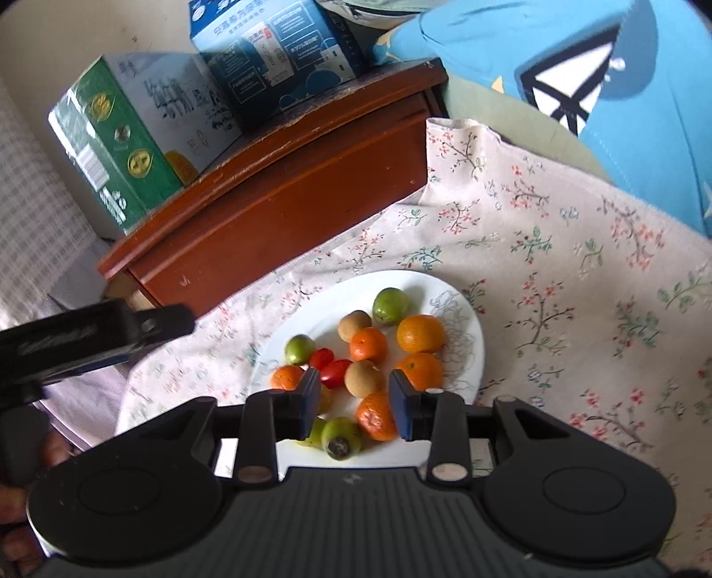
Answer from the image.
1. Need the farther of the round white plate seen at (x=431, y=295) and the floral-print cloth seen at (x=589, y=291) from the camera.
the round white plate
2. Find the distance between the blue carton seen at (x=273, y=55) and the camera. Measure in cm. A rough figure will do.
43 centimetres
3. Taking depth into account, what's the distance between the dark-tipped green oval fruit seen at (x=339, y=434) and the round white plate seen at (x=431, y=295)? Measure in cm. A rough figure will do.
14 centimetres
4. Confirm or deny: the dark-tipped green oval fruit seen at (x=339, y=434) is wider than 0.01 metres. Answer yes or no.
yes
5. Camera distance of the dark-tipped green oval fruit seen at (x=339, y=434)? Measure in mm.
196 millimetres
